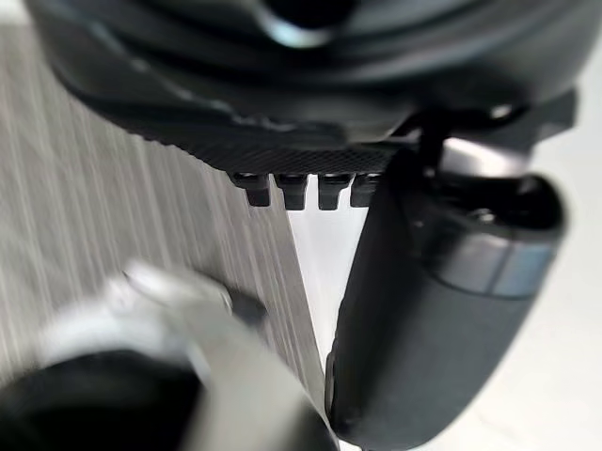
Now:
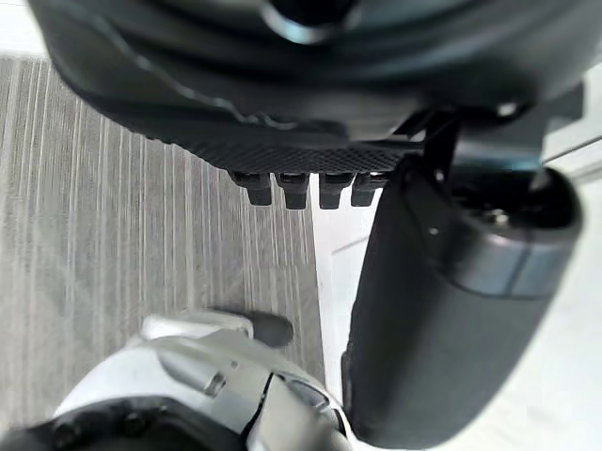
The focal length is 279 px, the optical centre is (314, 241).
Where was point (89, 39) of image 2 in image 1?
on the gripper
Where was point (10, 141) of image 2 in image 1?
out of view
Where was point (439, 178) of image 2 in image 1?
on the gripper
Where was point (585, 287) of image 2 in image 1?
hidden
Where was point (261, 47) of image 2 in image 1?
on the gripper
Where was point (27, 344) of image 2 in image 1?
[8, 328]
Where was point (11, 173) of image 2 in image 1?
out of view
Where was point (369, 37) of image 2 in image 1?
on the gripper
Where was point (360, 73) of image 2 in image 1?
on the gripper
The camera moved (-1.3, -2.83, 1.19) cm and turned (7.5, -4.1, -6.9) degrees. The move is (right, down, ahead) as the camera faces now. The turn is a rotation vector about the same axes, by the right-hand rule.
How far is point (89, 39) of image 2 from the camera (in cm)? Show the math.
Same point in image 1: it moves with the camera, so can't triangulate
Estimated depth ≈ 3.9 cm
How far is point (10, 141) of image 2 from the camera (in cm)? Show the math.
Same point in image 1: out of view, so can't triangulate
Estimated depth ≈ 51.0 cm
